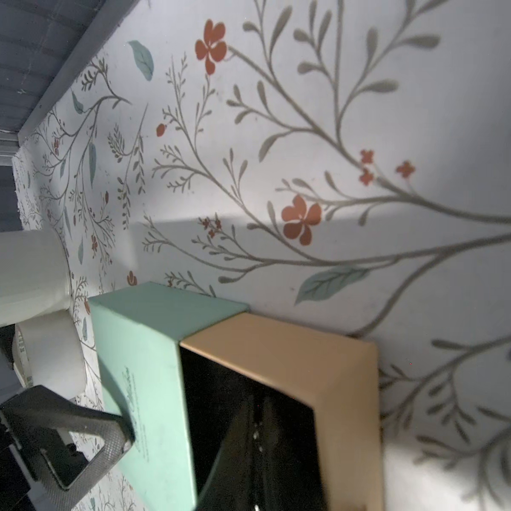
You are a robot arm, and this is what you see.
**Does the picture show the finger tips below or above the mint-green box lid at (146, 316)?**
below

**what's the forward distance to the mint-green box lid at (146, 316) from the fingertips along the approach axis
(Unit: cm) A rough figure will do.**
4

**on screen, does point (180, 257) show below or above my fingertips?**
above

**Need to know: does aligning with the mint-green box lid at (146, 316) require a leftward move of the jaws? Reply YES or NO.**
YES

